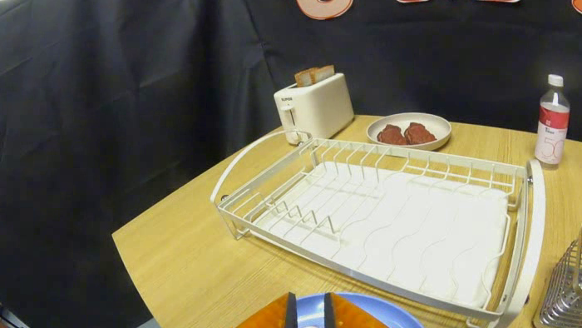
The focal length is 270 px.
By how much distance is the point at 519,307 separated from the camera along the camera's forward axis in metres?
0.10

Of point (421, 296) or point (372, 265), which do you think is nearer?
point (421, 296)

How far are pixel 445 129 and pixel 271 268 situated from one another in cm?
48.1

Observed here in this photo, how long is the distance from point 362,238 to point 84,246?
108.3 cm

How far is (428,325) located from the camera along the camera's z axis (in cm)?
18.6

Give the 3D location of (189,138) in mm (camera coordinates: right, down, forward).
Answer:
(-396, -118, 1007)

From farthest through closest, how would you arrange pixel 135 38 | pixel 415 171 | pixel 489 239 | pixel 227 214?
pixel 135 38 > pixel 415 171 > pixel 227 214 > pixel 489 239

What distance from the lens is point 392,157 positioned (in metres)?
0.50

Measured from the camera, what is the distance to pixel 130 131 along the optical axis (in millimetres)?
872

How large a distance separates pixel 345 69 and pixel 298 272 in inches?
29.22

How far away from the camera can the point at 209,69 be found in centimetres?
98.0

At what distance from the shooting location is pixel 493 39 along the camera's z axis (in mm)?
437

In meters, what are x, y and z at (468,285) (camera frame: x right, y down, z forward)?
(0.180, 0.139, 0.207)

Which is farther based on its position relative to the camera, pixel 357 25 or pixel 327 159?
pixel 357 25

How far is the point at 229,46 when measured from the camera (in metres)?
0.97

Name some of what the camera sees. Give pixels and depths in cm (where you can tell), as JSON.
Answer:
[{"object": "white dish rack", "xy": [520, 241]}, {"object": "bottle", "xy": [552, 121]}, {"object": "blue plate", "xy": [391, 319], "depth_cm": 19.5}, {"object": "white toaster", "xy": [314, 106], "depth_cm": 59.0}]

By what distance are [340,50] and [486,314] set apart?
0.85 meters

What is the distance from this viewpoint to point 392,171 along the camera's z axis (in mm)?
439
